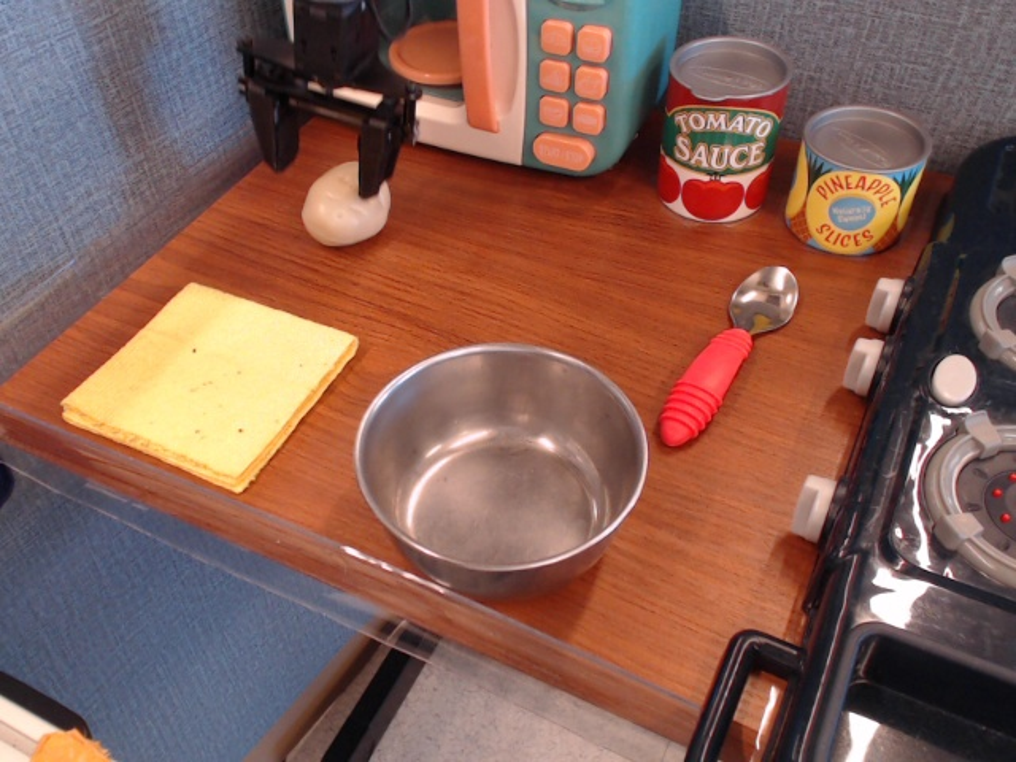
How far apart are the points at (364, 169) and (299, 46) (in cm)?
6.9
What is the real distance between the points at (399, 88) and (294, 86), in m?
0.064
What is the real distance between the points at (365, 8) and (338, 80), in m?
0.038
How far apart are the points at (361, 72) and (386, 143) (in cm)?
3.9
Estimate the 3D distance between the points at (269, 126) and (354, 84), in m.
0.059
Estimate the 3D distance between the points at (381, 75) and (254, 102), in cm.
7.1
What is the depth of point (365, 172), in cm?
52.1
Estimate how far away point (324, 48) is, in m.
0.484
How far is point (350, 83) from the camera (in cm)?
49.4
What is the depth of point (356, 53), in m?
0.496
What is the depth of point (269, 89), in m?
0.513
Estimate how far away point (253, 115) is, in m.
0.520
